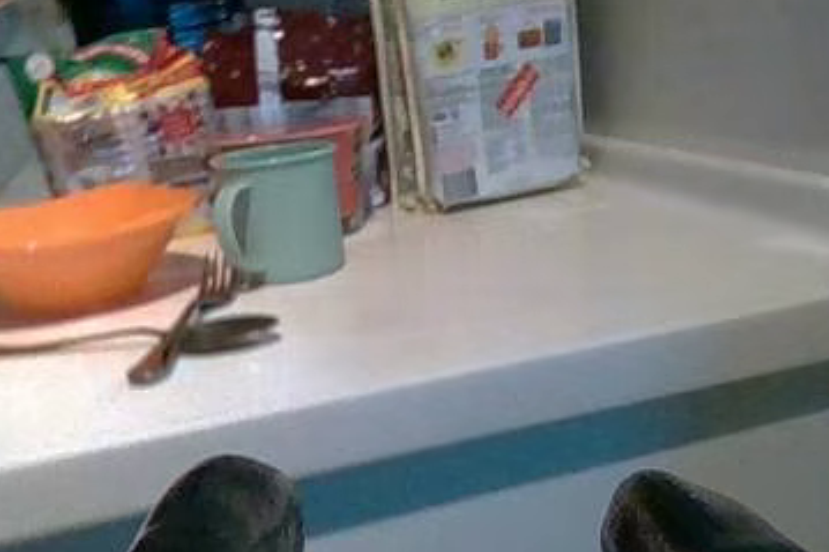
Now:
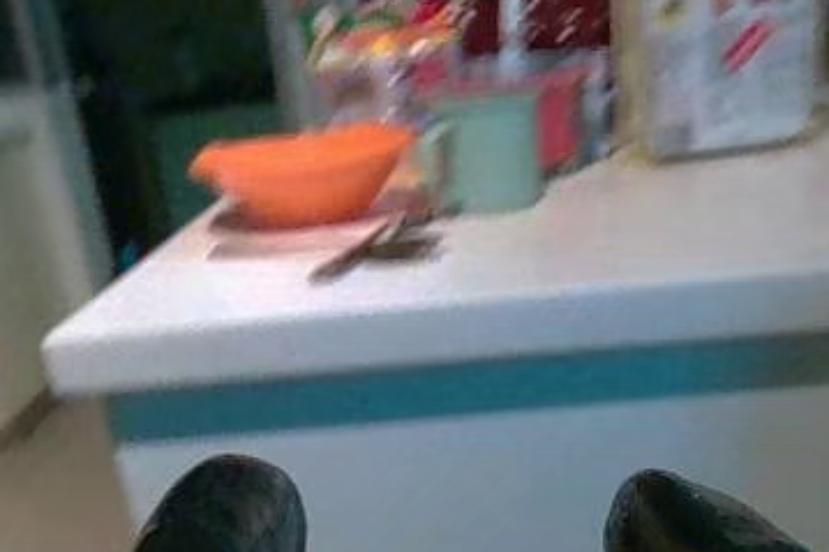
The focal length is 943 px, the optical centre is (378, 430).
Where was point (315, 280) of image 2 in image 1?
[135, 382]
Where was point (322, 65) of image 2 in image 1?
[51, 119]
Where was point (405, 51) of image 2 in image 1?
[148, 102]
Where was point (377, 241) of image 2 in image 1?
[188, 325]
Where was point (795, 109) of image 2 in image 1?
[567, 151]
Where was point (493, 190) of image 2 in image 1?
[298, 255]
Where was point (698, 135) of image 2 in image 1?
[482, 181]
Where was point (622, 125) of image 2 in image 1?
[394, 175]
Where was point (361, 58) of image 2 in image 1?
[97, 110]
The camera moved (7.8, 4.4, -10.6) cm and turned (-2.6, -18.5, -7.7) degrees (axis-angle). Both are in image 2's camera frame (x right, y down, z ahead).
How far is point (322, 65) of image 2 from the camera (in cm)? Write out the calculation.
Match in image 1: (51, 119)
Lens distortion: small
Corrected for the turn = (51, 119) rotated by (2.6, 18.5, 7.7) degrees = (409, 67)
Disparity in x = 409 - 322 = 87 px
Pixels from centre = 409 - 378 = 31 px
Depth = (focal length · move right - pixels from centre · move ahead) / disparity = (943 · 7.8 - 31 · (-10.6)) / 87 = (7355.4 - (-328.6)) / 87 = 7684 / 87 = 88.3 cm
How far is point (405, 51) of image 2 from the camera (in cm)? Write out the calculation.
Match in image 1: (148, 102)
Lens distortion: small
Corrected for the turn = (148, 102) rotated by (2.6, 18.5, 7.7) degrees = (504, 52)
Disparity in x = 504 - 405 = 99 px
Pixels from centre = 504 - 378 = 126 px
Depth = (focal length · move right - pixels from centre · move ahead) / disparity = (943 · 7.8 - 126 · (-10.6)) / 99 = (7355.4 - (-1335.6)) / 99 = 8691 / 99 = 87.8 cm
